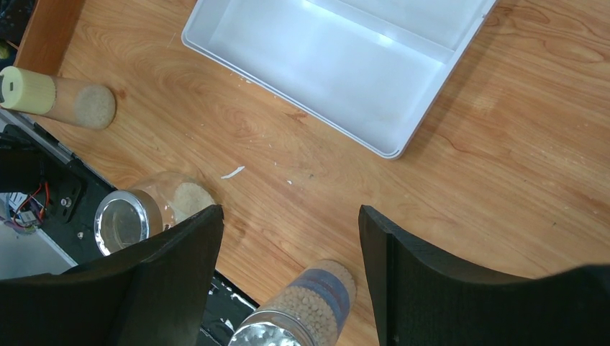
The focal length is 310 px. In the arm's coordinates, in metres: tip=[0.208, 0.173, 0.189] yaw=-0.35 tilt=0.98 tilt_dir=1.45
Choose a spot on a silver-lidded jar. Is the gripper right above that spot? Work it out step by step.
Silver-lidded jar: at (124, 223)
Where the gripper would land: (352, 203)
Error right in the picture ~ -0.198 m
Error up in the picture ~ -0.019 m
Picture right, in the arm's axes = (cos(yaw), sin(yaw)) = (cos(-0.35), sin(-0.35)) = (0.939, -0.343)
Picture up, in the arm's axes = (-sin(yaw), cos(yaw)) = (0.343, 0.939)
Move = error right * picture right + error up * picture up = -0.198 * (0.939, -0.343) + (-0.019) * (0.343, 0.939) = (-0.192, 0.050) m
New position = tip + move = (0.208, 0.173) + (-0.192, 0.050) = (0.016, 0.223) m
Distance to move = sqrt((-0.192)**2 + 0.050**2) = 0.198 m
Lined up (within 0.02 m)? 0.198 >= 0.02, so no
